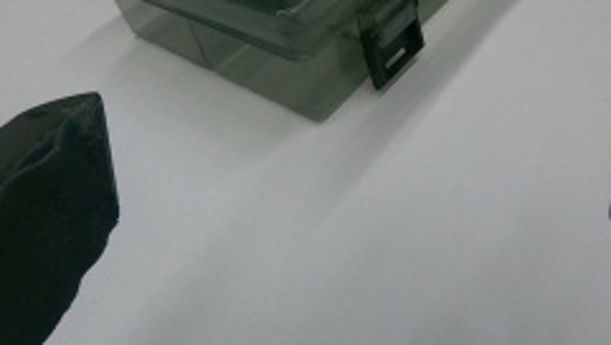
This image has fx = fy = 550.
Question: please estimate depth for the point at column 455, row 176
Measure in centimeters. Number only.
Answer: 17.4

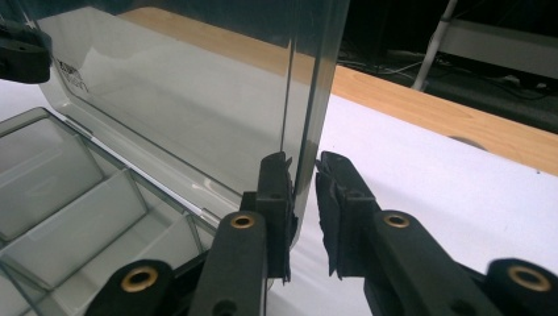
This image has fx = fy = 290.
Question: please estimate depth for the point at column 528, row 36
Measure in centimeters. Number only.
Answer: 117.3

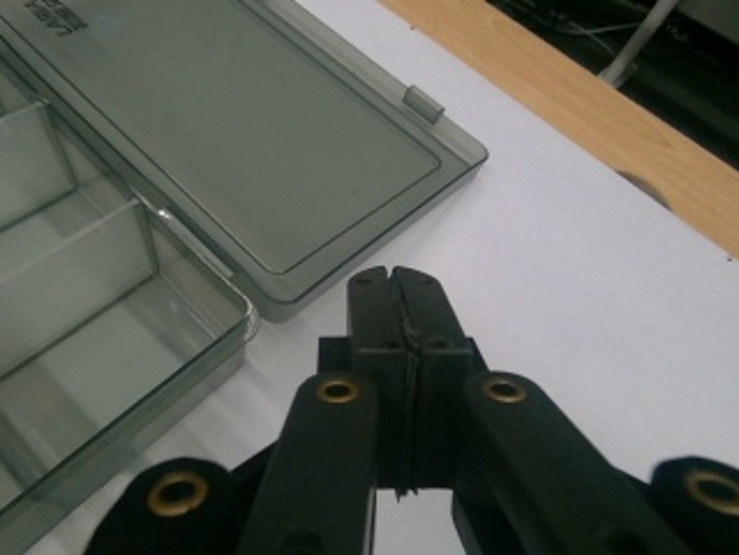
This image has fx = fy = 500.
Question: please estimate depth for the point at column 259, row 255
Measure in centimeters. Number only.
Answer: 18.7

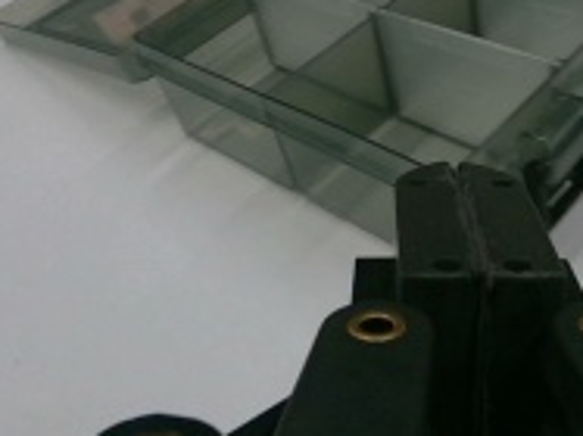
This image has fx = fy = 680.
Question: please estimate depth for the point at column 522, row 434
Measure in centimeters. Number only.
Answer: 8.4

